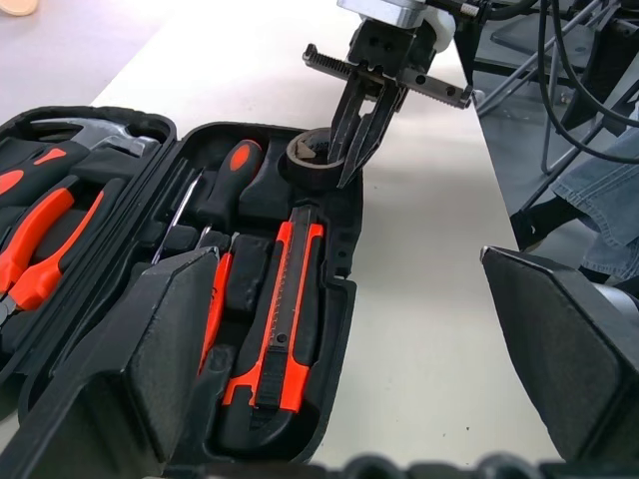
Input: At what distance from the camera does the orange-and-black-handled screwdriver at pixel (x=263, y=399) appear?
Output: 7.2in
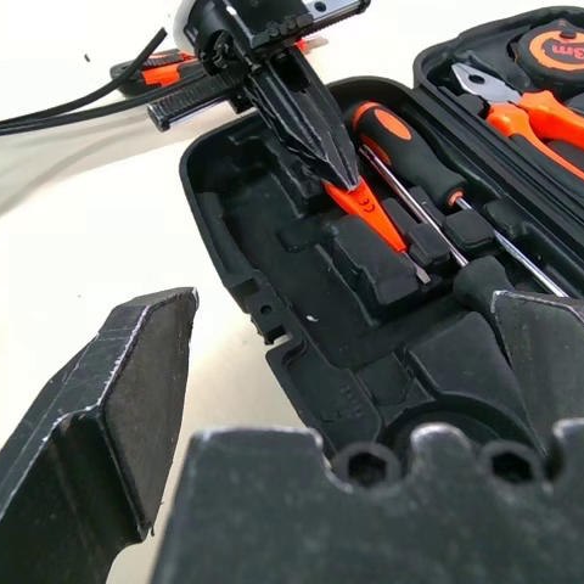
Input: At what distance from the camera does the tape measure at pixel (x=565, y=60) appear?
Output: 11.1in
